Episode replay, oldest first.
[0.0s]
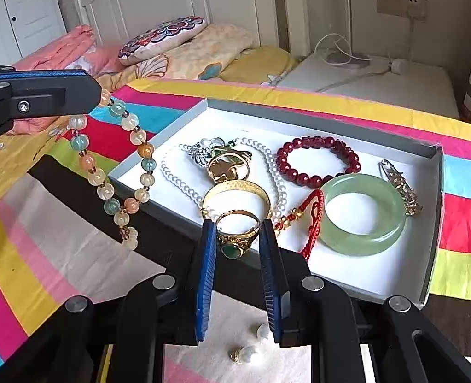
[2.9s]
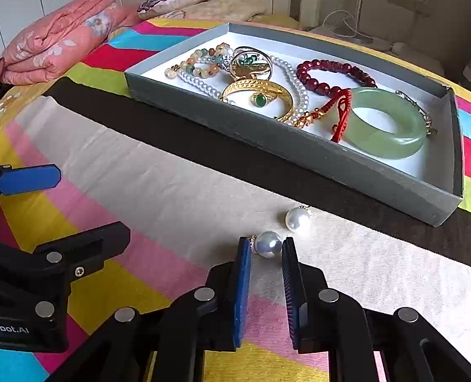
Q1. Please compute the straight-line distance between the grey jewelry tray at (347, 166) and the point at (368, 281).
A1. About 0.066 meters.

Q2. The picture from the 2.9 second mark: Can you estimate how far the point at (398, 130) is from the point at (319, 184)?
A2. About 0.099 meters.

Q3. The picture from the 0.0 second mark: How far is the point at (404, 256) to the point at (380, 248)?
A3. About 0.025 meters.

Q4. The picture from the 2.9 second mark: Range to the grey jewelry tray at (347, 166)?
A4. About 0.137 meters.

